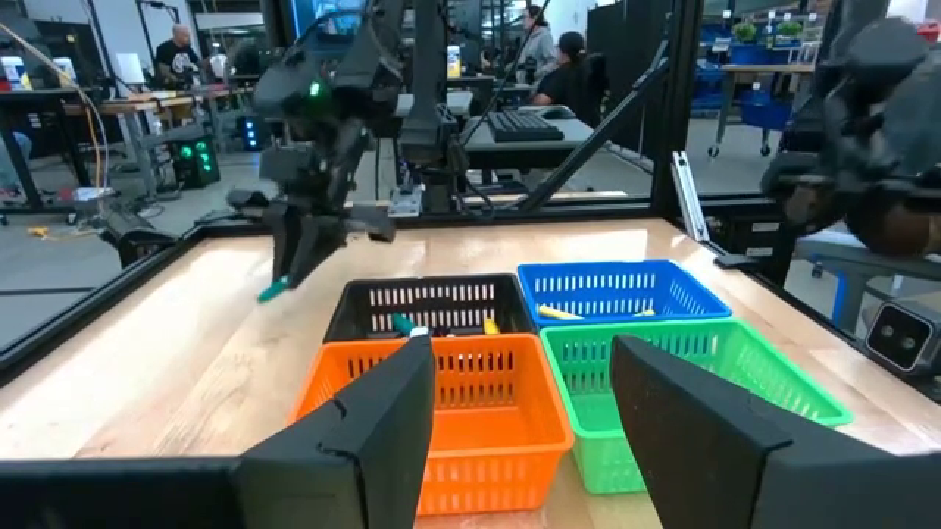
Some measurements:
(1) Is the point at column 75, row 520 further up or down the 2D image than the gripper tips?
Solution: In the 2D image, the point at column 75, row 520 appears further down.
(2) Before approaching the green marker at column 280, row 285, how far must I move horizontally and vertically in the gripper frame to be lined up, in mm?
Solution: Go 210 mm to the left and 125 mm down.
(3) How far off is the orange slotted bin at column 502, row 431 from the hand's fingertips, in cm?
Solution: It's 24.0 cm.
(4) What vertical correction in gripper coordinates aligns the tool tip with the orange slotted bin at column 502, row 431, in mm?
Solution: The gripper should go 163 mm down.
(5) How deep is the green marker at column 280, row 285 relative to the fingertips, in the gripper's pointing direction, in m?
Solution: 0.353 m.
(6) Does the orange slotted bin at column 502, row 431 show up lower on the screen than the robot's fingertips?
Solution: Yes.
